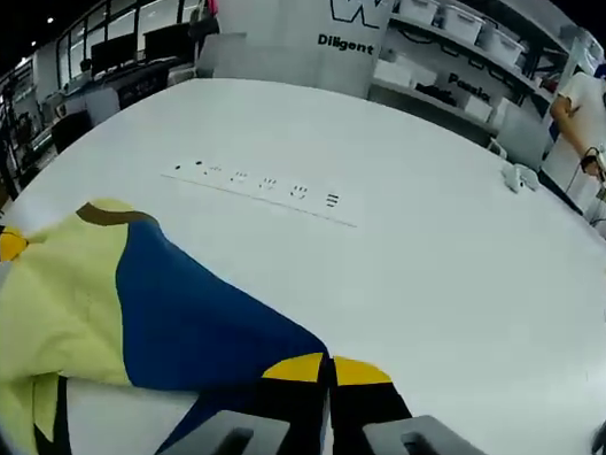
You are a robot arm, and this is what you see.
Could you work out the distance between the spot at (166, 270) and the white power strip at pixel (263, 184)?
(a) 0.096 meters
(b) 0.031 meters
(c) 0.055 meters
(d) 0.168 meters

d

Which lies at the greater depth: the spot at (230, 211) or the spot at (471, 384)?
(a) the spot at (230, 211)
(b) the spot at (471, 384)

a

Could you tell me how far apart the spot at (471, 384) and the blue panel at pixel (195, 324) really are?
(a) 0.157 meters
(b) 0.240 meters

b

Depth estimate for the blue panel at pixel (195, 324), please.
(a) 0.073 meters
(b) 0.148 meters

b

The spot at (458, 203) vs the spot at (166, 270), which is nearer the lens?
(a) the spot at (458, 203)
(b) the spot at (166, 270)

b

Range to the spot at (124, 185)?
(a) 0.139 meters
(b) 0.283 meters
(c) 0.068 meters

b

